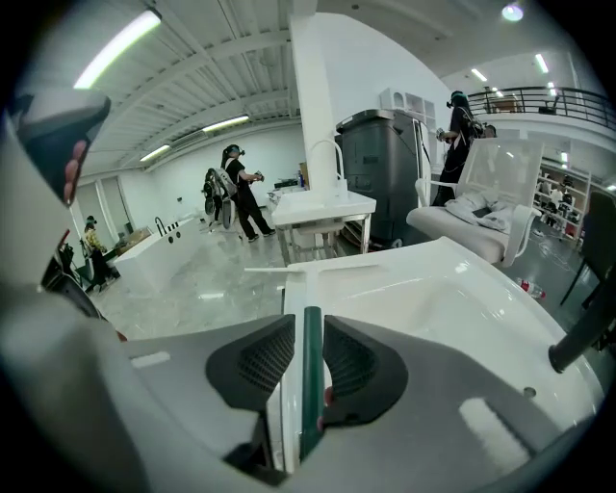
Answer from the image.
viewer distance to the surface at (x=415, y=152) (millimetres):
801
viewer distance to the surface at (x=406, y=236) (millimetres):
1027
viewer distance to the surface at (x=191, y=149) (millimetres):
3465
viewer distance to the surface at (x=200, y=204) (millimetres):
4340
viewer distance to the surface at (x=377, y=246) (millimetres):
1063
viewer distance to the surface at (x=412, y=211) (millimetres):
663
